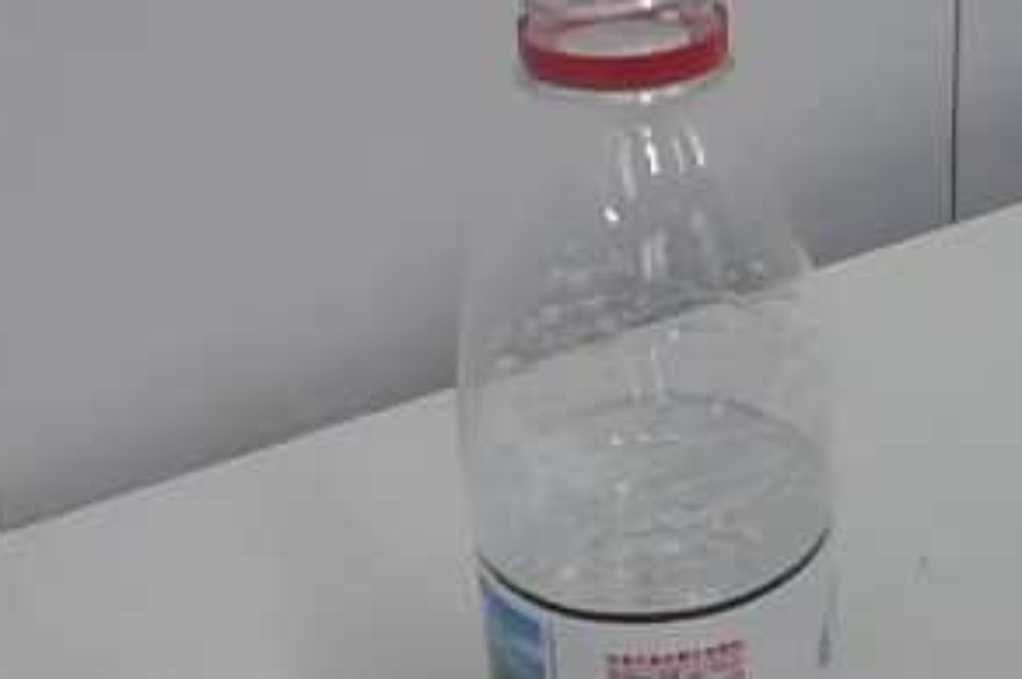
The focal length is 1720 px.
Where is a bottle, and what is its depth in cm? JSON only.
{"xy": [645, 386], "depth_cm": 25.0}
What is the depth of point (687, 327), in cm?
25.0
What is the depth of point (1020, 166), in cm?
72.7
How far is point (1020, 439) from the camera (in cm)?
51.2
